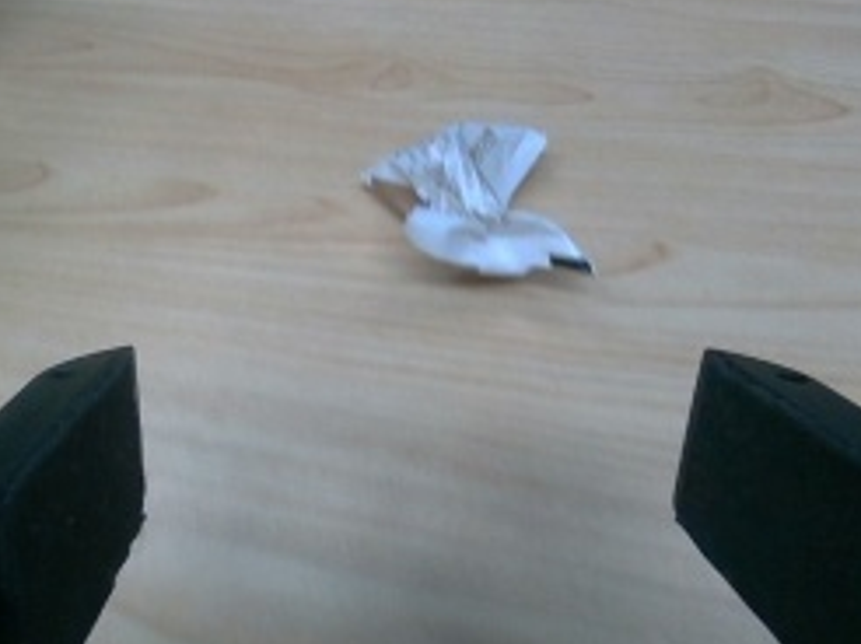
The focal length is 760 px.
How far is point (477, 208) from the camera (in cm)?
16.2
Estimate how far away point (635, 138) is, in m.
0.205
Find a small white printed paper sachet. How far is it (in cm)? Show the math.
Position in the image: (446, 180)
Edges: (443, 130), (497, 274)
Apparent size = sqrt((497 - 443)**2 + (274 - 130)**2) = 154 px
Actual size ~ 3.6 cm
Depth = focal length * actual size / apparent size = 760 * 3.6 / 154 = 17.8 cm
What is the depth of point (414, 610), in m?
0.136
